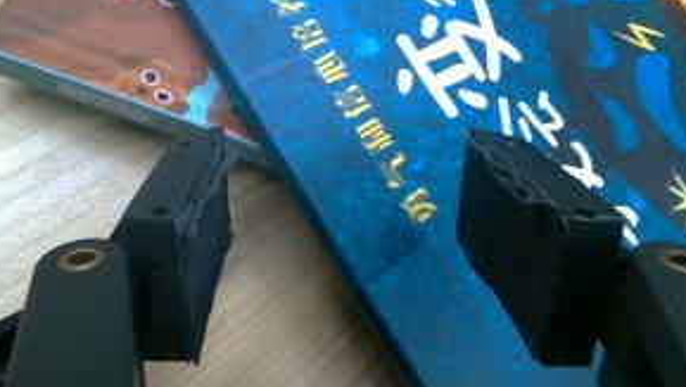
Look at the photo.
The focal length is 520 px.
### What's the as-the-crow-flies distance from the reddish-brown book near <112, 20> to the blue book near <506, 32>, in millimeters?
98mm or so.

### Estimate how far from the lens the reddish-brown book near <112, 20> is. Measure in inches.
4.3in from the camera.

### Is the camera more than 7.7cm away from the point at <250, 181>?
yep

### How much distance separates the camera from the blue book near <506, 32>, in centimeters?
It's about 13.6cm away.

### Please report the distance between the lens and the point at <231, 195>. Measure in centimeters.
Approximately 13.0cm.

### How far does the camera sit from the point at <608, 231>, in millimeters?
I'd say 70mm.

